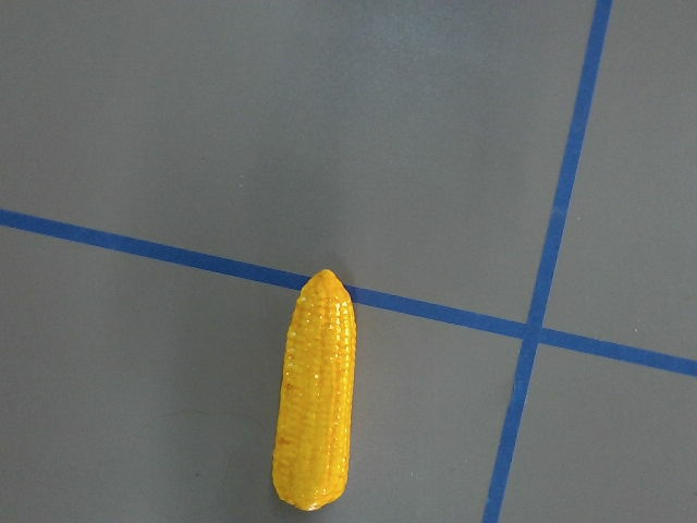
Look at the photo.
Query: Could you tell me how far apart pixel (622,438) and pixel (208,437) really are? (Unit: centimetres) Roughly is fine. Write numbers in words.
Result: twenty-six centimetres
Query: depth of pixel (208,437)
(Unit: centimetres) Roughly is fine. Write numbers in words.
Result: thirty-two centimetres
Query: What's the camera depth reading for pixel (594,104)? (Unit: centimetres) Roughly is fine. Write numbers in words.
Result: thirty-two centimetres
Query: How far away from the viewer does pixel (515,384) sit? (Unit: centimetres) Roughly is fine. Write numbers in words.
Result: thirty-two centimetres
